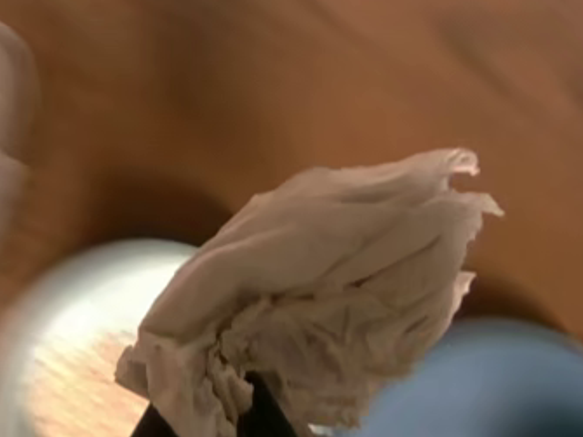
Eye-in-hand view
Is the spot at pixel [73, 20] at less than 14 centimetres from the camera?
No.
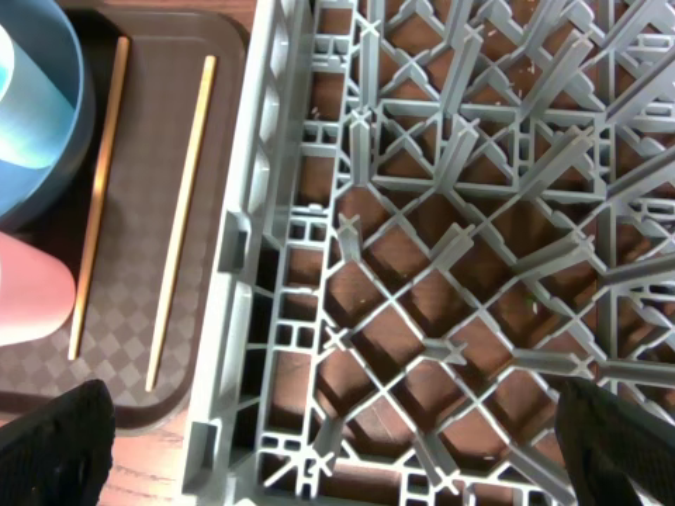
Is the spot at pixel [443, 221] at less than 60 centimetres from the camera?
Yes.
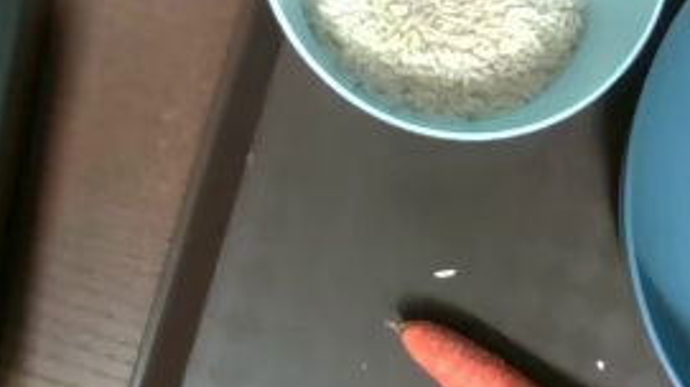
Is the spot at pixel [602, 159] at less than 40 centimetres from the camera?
Yes.
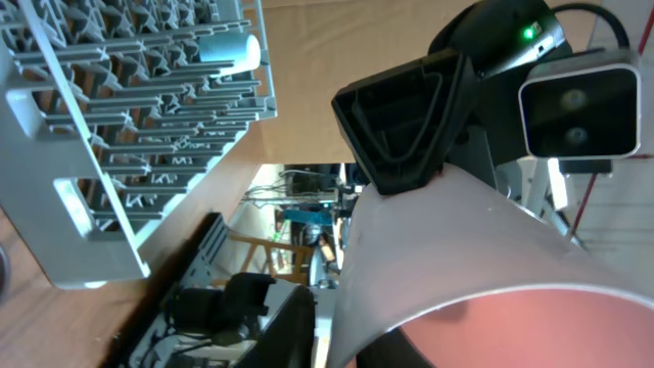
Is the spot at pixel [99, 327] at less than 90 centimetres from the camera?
Yes.
